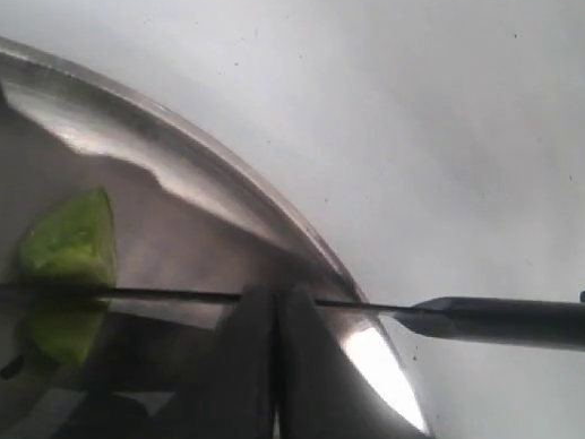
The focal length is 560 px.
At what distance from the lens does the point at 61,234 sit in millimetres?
119

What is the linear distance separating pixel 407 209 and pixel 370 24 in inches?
3.22

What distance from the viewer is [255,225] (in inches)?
6.19

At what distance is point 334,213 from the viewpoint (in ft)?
0.597

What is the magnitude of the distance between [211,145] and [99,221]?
0.145 feet

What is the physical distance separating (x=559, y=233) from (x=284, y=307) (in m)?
0.216

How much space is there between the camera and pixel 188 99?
158mm

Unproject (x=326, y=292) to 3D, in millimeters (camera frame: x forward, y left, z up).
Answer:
(166, -10, -21)

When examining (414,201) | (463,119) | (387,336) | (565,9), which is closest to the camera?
(387,336)

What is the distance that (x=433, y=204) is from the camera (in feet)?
0.718

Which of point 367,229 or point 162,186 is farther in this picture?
point 367,229

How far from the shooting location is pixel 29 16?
13.5cm

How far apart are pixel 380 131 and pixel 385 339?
0.079 metres

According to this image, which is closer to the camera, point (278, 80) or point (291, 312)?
point (291, 312)

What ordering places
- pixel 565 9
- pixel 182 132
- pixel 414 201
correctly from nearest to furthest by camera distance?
pixel 182 132, pixel 414 201, pixel 565 9

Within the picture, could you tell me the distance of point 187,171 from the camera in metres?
0.148

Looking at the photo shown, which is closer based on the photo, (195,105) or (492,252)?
(195,105)

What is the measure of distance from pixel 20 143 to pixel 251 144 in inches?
2.64

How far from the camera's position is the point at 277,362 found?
0.093 m

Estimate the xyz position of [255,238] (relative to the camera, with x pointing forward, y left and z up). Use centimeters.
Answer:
(15.6, 1.0, -0.5)

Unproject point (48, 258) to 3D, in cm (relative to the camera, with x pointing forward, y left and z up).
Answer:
(11.7, 5.2, -0.8)

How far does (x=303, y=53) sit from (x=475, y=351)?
0.123m

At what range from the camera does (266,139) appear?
0.173 m
